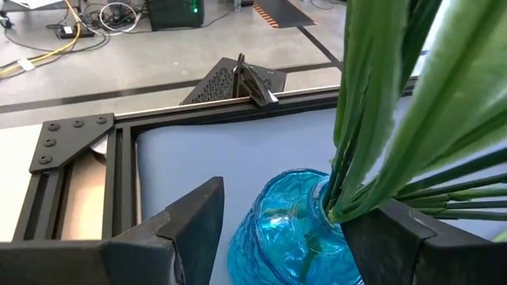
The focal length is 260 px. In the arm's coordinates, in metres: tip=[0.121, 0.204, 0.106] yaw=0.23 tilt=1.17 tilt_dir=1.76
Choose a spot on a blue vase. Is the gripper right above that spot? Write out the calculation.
Blue vase: at (289, 249)
Spot straight below the gripper: (271, 222)
Gap right in the image ≈ 0.009 m
Gap up in the image ≈ -0.012 m
Image right, in the arm's axes = (cos(yaw), sin(yaw)) = (cos(0.23), sin(0.23)) = (0.974, 0.228)
Image up, in the arm's axes = (-sin(yaw), cos(yaw)) = (-0.228, 0.974)
Move = gap right × image right + gap up × image up = 0.009 × (0.974, 0.228) + (-0.012) × (-0.228, 0.974) = (0.012, -0.010) m
New position = tip + move = (0.121, 0.204) + (0.012, -0.010) = (0.133, 0.194) m
Length of the move = √(0.012² + (-0.010)²) = 0.016 m
Lined up (within 0.02 m)? 0.016 < 0.02, so yes
